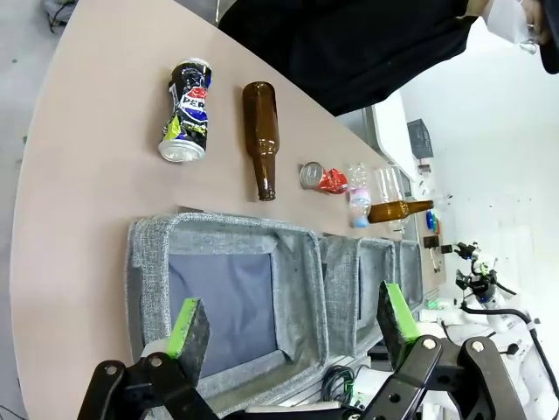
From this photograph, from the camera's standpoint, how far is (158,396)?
0.257 feet

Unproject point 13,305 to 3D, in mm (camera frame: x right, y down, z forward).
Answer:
(-237, 81, 202)

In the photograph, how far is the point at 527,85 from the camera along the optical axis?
8.239 feet

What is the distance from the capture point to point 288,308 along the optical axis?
0.492 meters

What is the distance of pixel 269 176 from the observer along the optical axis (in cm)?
47.8

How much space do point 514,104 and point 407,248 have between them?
9.706ft

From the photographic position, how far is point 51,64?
0.252m

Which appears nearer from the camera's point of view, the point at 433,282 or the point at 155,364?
the point at 155,364

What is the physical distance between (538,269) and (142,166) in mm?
3482

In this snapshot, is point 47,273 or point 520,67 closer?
point 47,273

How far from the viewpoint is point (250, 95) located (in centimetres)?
48.4

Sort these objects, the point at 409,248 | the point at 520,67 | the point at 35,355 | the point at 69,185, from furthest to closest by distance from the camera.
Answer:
the point at 520,67 → the point at 409,248 → the point at 69,185 → the point at 35,355

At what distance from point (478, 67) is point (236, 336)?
12.737 feet

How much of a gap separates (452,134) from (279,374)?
11.511 feet

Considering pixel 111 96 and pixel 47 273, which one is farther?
pixel 111 96

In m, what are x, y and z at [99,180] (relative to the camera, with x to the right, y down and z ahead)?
(-0.190, -0.036, 0.296)

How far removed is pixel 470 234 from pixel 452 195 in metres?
0.468

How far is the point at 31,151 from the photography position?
234 mm

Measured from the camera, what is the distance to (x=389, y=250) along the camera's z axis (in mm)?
748

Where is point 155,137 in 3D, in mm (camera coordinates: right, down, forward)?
(-153, -94, 362)

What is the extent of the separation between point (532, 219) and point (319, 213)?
3.092 m

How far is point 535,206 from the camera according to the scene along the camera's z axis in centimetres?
248.2

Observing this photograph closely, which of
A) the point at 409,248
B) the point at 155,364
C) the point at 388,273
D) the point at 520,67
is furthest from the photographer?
the point at 520,67
